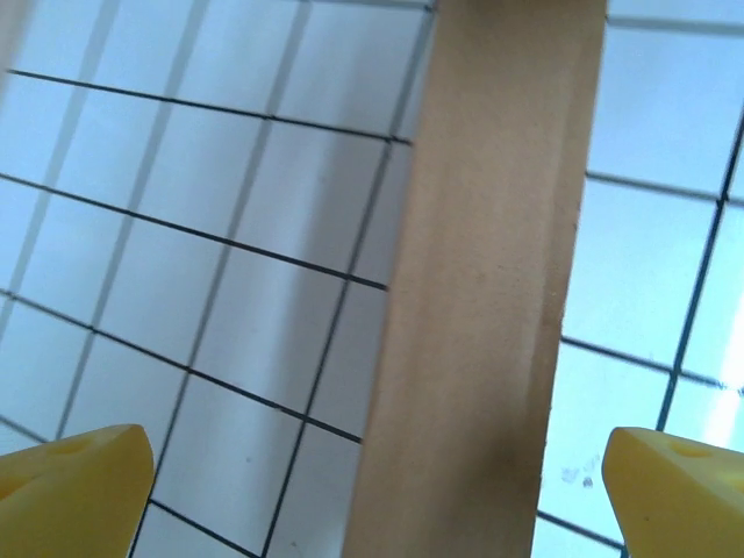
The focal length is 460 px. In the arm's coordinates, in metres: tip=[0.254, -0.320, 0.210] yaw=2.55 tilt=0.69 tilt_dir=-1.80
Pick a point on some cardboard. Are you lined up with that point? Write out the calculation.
Cardboard: at (448, 481)
Where the gripper would land, going straight down: (415, 424)
Error right in the image: about 0.008 m
Error up in the image: about -0.016 m
Image right, in the arm's axes = (cos(yaw), sin(yaw)) = (cos(2.55), sin(2.55)) = (-0.830, 0.558)
Image up, in the arm's axes = (-sin(yaw), cos(yaw)) = (-0.558, -0.830)
Move = error right * image right + error up * image up = 0.008 * (-0.830, 0.558) + (-0.016) * (-0.558, -0.830) = (0.002, 0.018) m
Target = tip + move = (0.254, -0.320) + (0.002, 0.018) = (0.256, -0.302) m
Distance to move = sqrt(0.002^2 + 0.018^2) = 0.018 m
Lined up (within 0.02 m)? 0.018 < 0.02, so yes
